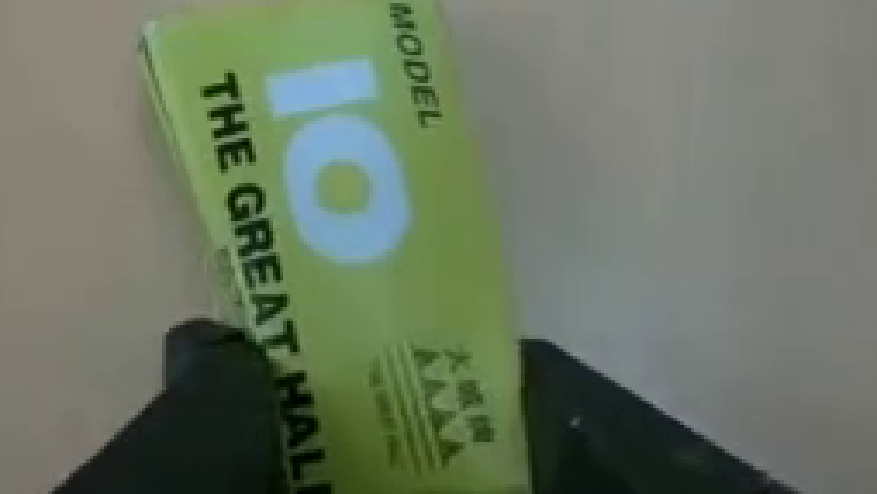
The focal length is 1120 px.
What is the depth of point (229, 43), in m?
0.107
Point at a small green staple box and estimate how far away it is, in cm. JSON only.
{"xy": [343, 305], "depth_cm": 9.9}
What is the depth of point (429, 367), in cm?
9.8
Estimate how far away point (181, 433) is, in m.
0.083
